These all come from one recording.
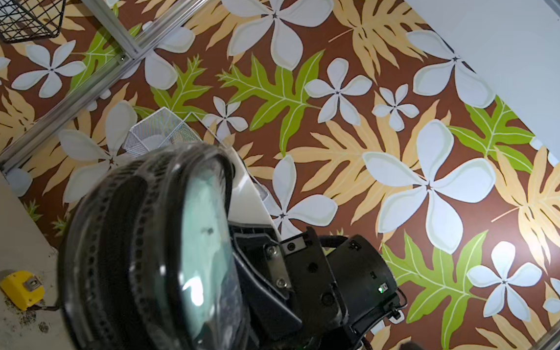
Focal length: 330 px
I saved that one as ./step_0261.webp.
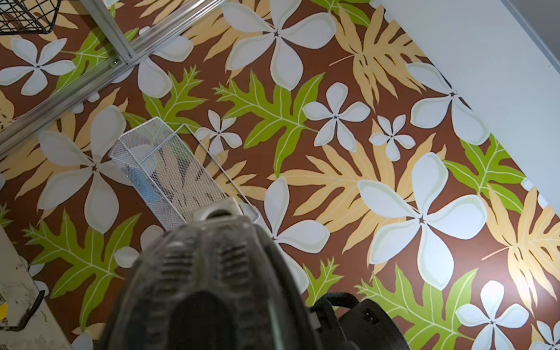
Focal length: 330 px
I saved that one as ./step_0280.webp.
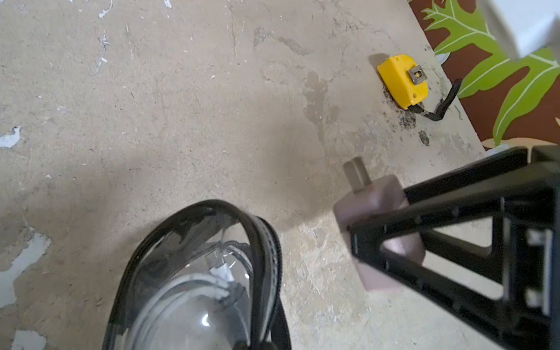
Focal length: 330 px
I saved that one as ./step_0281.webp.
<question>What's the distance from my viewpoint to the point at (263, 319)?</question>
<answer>9.6 cm</answer>
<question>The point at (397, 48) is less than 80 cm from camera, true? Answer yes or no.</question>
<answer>yes</answer>
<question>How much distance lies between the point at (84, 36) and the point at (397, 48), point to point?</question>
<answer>38.0 cm</answer>
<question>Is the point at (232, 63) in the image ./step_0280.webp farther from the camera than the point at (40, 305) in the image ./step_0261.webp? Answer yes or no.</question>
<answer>yes</answer>
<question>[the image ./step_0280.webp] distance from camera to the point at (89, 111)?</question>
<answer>71.6 cm</answer>
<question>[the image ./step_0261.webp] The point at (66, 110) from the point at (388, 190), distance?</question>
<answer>75.8 cm</answer>
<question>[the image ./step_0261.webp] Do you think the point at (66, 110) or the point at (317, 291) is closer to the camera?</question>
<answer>the point at (317, 291)</answer>
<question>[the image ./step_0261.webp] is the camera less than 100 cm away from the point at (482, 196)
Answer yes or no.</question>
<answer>yes</answer>
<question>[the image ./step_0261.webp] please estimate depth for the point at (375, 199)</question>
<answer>73.4 cm</answer>
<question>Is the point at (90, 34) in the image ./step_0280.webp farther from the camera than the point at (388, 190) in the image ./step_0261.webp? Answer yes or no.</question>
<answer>no</answer>
